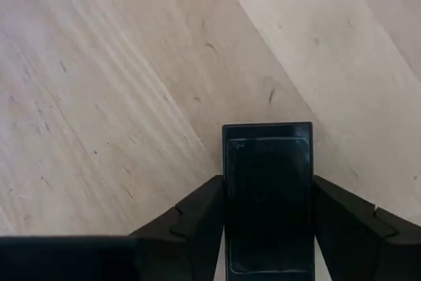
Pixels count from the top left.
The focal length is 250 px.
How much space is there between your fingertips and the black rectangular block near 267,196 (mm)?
roughly 19 millimeters
